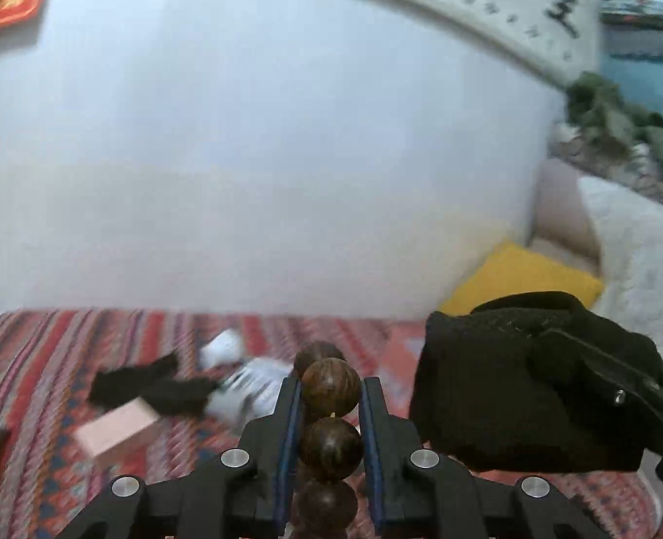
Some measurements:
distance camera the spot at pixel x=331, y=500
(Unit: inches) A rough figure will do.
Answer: 3 inches.
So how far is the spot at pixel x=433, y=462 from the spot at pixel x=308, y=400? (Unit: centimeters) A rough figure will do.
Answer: 6 centimeters.
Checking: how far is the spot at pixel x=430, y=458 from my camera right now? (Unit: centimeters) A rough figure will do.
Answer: 6 centimeters.
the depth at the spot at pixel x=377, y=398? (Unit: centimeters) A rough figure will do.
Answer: 10 centimeters.
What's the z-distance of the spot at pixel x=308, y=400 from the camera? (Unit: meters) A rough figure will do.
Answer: 0.11 meters.
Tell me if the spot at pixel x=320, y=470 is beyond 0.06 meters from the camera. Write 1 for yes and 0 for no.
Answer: 1
